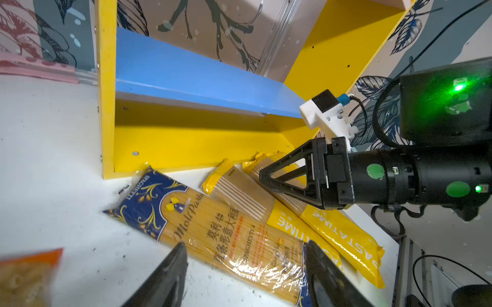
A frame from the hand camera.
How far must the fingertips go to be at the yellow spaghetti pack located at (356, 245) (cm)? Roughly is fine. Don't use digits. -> thirty-one centimetres
